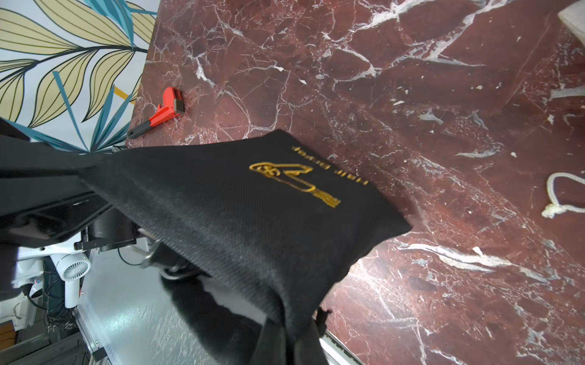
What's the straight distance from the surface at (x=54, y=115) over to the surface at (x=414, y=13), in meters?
approximately 0.757 meters
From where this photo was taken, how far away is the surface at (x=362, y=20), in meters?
approximately 0.284 meters
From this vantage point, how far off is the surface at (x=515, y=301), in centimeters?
approximately 21.1 centimeters
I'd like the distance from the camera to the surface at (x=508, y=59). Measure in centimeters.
approximately 21.5 centimeters
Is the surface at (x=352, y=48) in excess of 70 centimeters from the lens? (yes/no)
no
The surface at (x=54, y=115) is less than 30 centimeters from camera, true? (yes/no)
no
